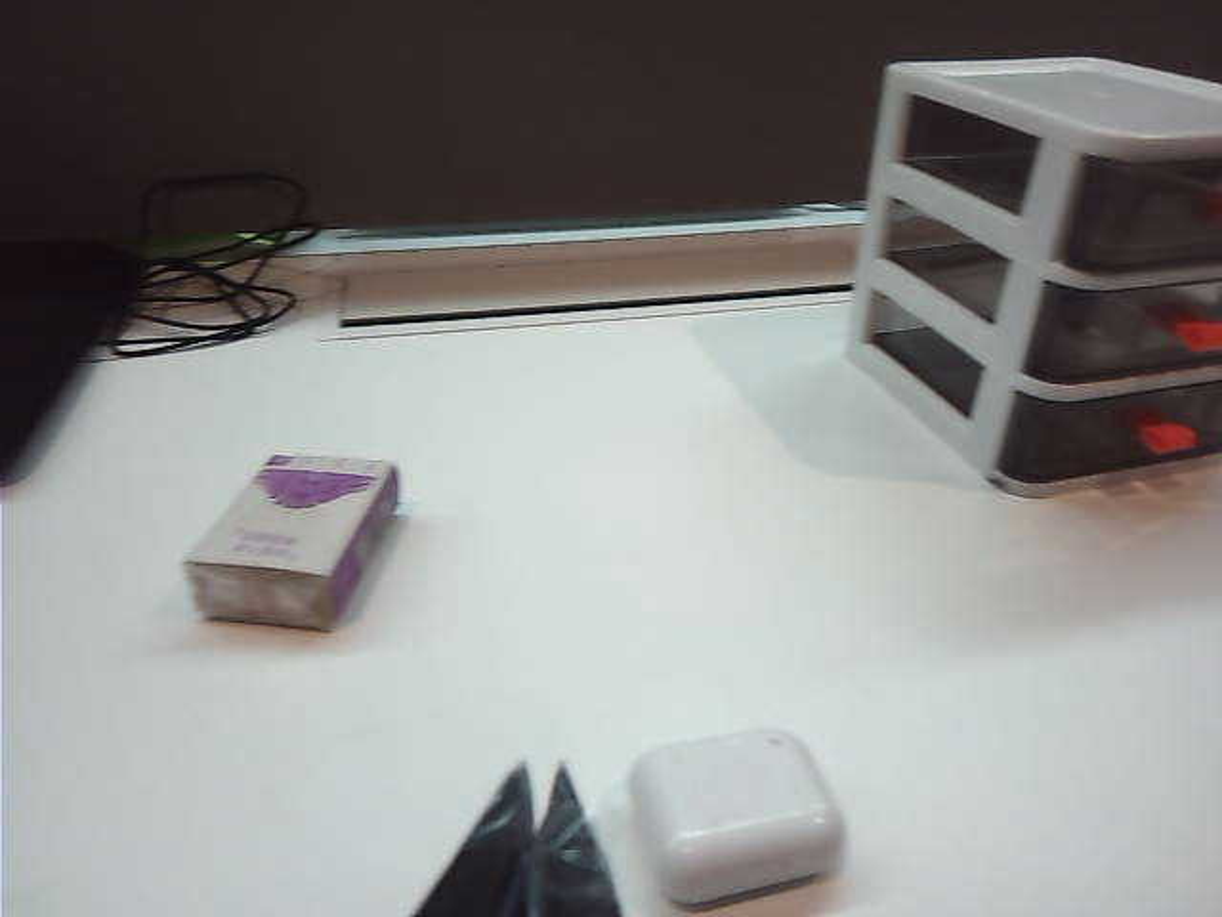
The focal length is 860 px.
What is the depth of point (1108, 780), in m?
0.270
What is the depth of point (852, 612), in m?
0.334
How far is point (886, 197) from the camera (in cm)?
45.8
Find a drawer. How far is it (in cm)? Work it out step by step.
Location: (1142, 214)
Opposite edges: (1142, 165), (1142, 266)
Size in the image = 266 − 165 = 101 px
Real size ≈ 4.1 cm
Depth = focal length × real size / size in the image = 860 × 4.1 / 101 = 34.9 cm
